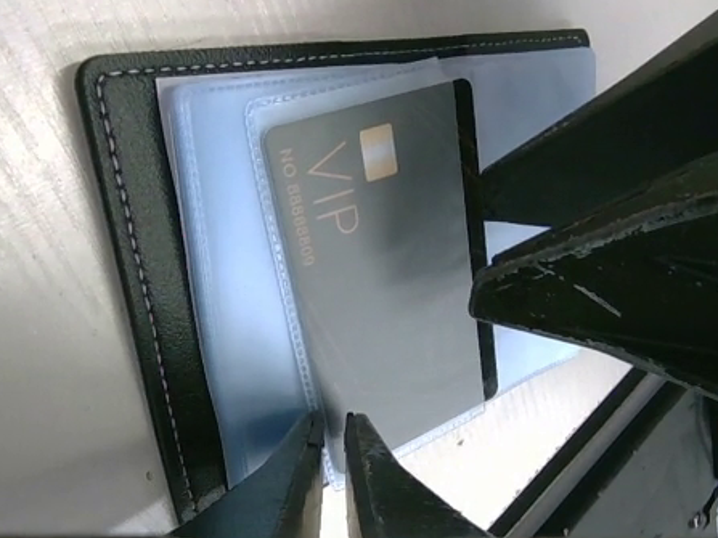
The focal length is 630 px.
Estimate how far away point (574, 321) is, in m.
0.130
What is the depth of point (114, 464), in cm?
12.5
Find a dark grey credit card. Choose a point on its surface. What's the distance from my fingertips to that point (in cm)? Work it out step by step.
Where the fingertips would meet: at (330, 426), depth ~ 14.9 cm
Dark grey credit card: at (368, 179), depth ~ 14.0 cm
Forward = object depth - fingertip depth = 14.0 - 14.9 = -0.9 cm
Right of the fingertips ~ 0.9 cm
Down from the fingertips ~ -5.6 cm
Distance = sqrt(forward**2 + right**2 + down**2) = sqrt((-0.9)**2 + 0.9**2 + (-5.6)**2) = 5.7 cm
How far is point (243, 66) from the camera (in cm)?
12.2
